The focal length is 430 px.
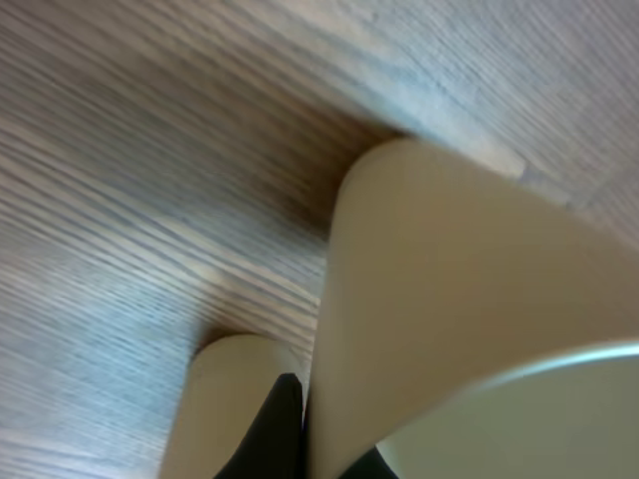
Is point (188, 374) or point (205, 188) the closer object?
point (205, 188)

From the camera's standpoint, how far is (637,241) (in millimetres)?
261

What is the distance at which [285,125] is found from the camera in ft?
0.667

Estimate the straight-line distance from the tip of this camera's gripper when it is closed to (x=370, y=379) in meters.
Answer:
0.029

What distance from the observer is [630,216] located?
252 mm

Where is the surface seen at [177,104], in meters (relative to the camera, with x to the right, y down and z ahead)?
(-0.064, -0.061, 0.193)

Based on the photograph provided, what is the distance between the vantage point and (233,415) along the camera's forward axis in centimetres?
18.7

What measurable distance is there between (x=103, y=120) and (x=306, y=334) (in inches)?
6.01

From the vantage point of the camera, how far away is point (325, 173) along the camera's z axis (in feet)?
0.706

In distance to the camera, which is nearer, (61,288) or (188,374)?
(61,288)

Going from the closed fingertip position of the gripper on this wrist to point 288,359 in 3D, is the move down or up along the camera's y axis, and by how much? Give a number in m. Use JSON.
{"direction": "down", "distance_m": 0.033}

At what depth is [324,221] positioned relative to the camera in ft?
0.738

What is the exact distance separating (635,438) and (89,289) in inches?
8.96

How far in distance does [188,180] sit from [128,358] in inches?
4.32

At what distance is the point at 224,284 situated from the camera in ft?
0.754

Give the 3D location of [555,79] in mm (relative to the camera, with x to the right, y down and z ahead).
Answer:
(117, -79, 214)

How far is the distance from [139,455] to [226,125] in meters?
0.212

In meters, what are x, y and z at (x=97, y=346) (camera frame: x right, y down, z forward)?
(-0.121, 0.059, 0.233)

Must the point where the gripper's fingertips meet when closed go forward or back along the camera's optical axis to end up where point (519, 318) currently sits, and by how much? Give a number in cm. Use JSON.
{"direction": "back", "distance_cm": 3.1}

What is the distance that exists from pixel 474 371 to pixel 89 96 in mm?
193

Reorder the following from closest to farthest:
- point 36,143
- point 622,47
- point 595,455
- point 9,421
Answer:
point 595,455 < point 36,143 < point 622,47 < point 9,421

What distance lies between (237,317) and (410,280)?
6.65 inches

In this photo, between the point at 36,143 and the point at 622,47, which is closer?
the point at 36,143

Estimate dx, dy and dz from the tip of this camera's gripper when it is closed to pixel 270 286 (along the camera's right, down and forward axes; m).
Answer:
(-0.024, -0.008, 0.140)

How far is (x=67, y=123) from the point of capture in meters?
0.188

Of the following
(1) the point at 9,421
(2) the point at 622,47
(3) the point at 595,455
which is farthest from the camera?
(1) the point at 9,421

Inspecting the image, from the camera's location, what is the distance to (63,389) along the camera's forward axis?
0.240 m
